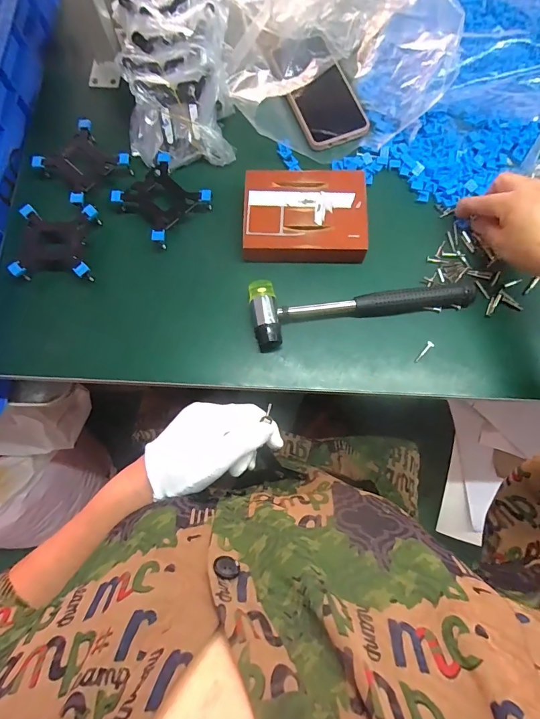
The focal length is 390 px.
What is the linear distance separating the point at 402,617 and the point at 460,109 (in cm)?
56.6

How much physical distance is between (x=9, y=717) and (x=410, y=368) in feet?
1.298

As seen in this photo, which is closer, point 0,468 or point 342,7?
point 342,7

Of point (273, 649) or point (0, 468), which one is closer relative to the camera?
point (273, 649)

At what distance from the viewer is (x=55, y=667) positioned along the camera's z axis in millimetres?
197

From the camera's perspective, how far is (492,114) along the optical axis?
1.591 feet

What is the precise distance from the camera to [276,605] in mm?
215

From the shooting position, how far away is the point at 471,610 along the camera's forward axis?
207mm

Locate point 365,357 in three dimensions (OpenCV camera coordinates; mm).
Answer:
(105, -2, 423)

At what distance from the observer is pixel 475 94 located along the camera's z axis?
495mm

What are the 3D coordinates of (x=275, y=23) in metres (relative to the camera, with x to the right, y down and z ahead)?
(0.007, -0.460, 0.526)

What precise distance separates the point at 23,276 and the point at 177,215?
0.192 meters

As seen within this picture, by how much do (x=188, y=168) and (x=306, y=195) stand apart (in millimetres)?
158

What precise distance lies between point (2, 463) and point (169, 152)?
0.651 m

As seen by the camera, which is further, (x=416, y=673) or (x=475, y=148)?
(x=475, y=148)

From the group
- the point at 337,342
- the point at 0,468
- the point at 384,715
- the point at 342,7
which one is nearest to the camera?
the point at 384,715

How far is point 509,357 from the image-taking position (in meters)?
0.426

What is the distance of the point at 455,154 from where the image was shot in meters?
0.477

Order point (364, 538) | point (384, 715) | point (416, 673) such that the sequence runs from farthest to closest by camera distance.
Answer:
point (364, 538) → point (416, 673) → point (384, 715)

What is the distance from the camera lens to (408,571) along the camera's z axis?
0.238 meters

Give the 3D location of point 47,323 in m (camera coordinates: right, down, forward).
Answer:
(-0.259, -0.042, 0.448)

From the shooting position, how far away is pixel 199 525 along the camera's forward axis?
289 mm

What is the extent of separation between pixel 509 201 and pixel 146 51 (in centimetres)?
44.3
